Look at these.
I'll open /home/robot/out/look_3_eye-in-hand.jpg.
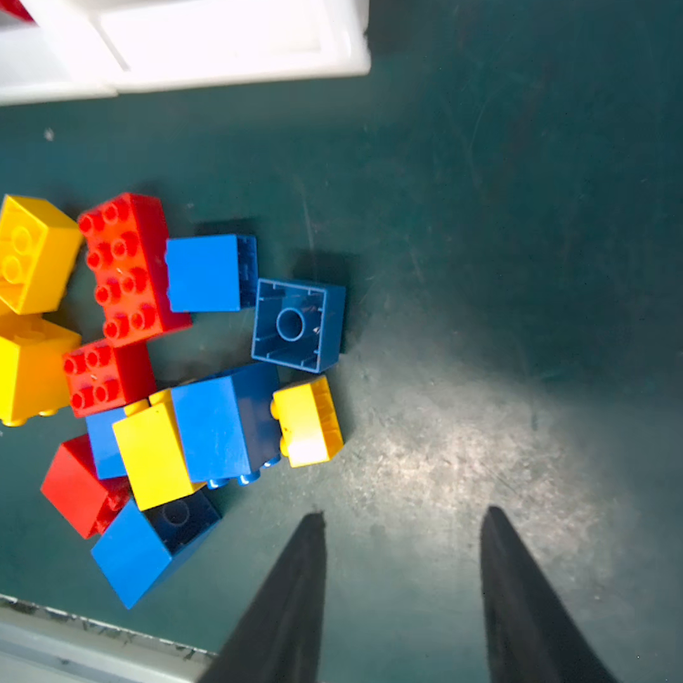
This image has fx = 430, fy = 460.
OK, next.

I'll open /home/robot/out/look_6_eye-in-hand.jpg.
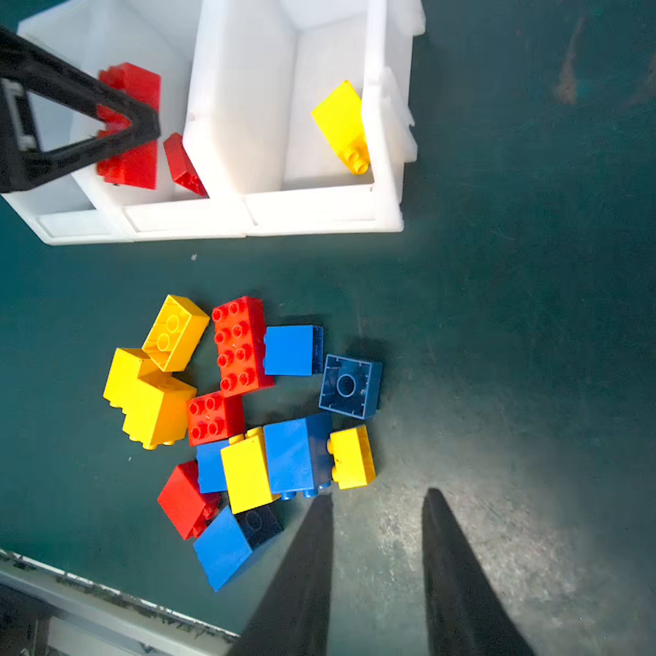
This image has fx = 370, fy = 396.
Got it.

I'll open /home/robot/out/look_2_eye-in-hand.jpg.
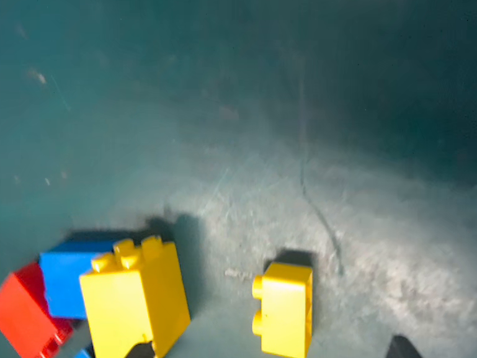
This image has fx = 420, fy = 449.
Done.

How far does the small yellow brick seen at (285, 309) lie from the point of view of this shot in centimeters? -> The depth at the small yellow brick seen at (285, 309) is 17.6 centimeters.
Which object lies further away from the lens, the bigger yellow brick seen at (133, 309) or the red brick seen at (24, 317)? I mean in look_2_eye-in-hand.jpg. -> Between the bigger yellow brick seen at (133, 309) and the red brick seen at (24, 317), the greater distance from the camera belongs to the red brick.
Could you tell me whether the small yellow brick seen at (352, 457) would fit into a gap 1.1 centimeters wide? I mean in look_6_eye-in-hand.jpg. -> No.
